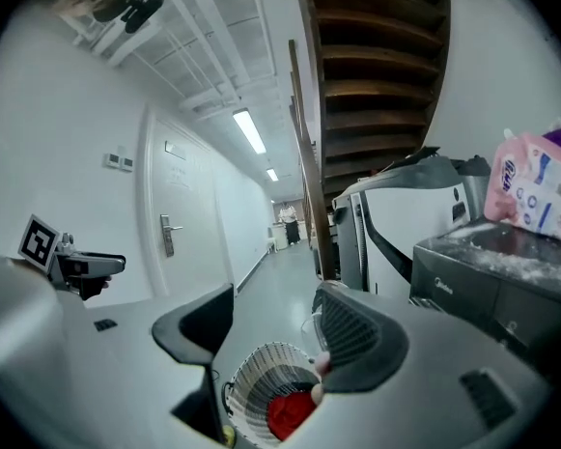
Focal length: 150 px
<question>Work out how far pixel (165, 294) is from the camera's viewpoint. Measure in m.</question>
<answer>Around 0.83 m.</answer>
<question>depth from camera for pixel (201, 264)
Measure in m.</question>
<answer>Around 1.34 m.</answer>
<question>Which of pixel (217, 134) and pixel (307, 95) is at the front, depth-wise?</question>
<answer>Pixel (307, 95).</answer>
<question>i need the depth for pixel (221, 154)
Measure in m.</question>
<answer>Around 2.15 m.</answer>
<question>Say how far pixel (286, 231) is from pixel (165, 294). Measure in m.</question>
<answer>Around 3.50 m.</answer>
<question>Quick check: how far is pixel (307, 95) from pixel (217, 134) (m)?</question>
<answer>Around 1.64 m.</answer>
<question>Estimate the camera's range to pixel (269, 249). Measure in m.</question>
<answer>Around 4.20 m.</answer>
<question>Depth to pixel (286, 231), please. Measure in m.</question>
<answer>Around 4.17 m.</answer>
